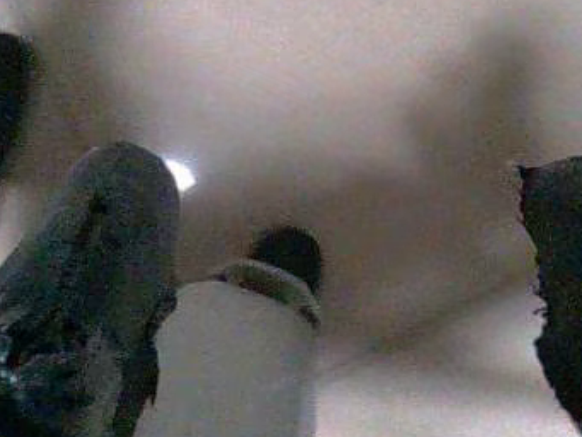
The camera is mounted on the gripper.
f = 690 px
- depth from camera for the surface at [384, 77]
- 59.7 cm
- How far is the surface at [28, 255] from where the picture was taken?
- 6.9 cm
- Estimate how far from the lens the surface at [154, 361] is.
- 7.9 cm
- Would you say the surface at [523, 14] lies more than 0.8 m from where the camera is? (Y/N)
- N
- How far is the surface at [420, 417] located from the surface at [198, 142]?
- 30.9 cm
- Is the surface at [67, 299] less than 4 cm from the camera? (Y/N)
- N
